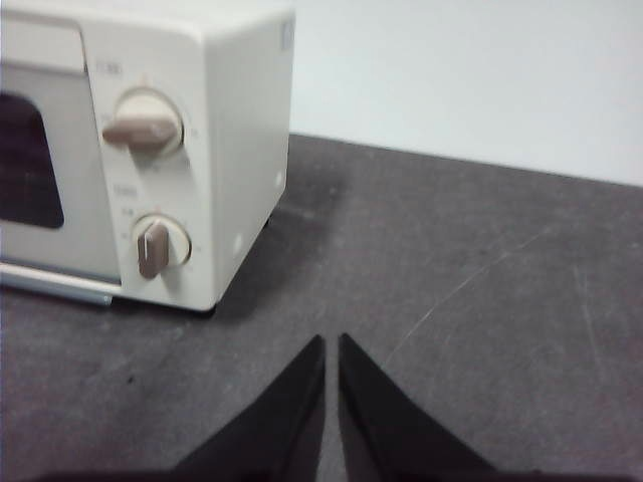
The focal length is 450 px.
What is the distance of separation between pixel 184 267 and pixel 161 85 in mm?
112

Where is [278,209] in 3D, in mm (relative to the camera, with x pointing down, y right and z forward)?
(-34, -56, 502)

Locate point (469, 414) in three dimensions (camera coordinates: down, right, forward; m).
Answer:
(0.114, 0.091, 0.295)

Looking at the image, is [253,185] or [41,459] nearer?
[41,459]

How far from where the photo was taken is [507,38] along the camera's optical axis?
635 mm

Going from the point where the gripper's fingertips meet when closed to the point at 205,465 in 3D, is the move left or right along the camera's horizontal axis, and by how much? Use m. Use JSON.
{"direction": "left", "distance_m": 0.019}

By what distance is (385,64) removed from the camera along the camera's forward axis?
672mm

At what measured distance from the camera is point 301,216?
19.48 inches

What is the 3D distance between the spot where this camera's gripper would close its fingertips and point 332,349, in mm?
212

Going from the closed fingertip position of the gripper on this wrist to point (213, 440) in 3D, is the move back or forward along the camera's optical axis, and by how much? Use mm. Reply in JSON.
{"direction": "back", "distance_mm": 50}

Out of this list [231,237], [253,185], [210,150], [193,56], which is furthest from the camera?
[253,185]

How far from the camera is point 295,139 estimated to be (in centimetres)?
70.5

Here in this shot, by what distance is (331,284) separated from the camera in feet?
1.30

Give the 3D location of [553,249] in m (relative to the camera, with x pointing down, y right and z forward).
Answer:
(0.011, 0.244, 0.498)

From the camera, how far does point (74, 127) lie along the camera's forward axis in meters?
0.25

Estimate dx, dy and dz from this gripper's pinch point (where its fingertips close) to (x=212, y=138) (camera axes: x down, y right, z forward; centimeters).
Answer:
(-8.5, -6.4, 12.3)

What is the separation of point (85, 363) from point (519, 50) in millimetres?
648

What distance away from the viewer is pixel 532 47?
63.6cm

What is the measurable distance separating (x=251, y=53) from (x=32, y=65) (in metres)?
0.12

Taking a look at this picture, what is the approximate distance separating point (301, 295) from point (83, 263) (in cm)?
16.2

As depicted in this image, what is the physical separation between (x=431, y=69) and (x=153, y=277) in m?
0.54

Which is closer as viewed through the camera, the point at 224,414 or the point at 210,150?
the point at 210,150

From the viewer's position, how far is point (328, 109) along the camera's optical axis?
716 millimetres

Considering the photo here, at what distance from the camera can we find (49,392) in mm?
271

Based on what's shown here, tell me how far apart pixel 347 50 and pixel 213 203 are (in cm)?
48.8

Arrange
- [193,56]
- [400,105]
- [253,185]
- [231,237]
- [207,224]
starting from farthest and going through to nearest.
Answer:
[400,105]
[253,185]
[231,237]
[207,224]
[193,56]

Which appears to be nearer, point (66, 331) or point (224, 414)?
point (224, 414)
